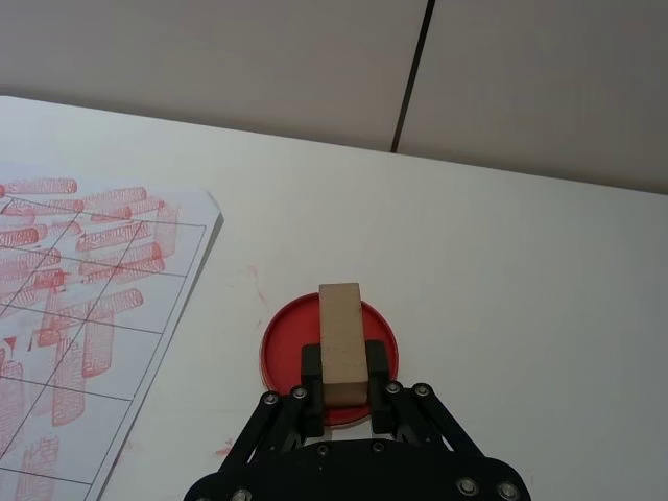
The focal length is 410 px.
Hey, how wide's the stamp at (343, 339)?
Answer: 1.8 cm
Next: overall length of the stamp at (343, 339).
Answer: 5.1 cm
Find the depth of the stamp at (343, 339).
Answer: 16.7 cm
